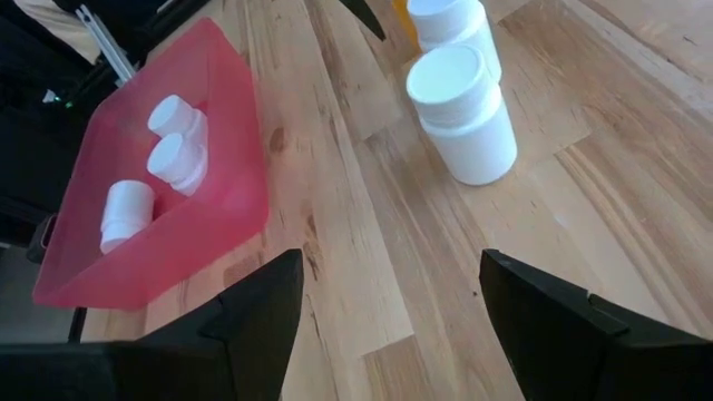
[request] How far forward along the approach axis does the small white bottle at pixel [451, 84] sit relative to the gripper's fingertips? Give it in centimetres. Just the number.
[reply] 6.7
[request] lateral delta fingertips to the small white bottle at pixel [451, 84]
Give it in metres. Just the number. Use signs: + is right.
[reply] +0.027
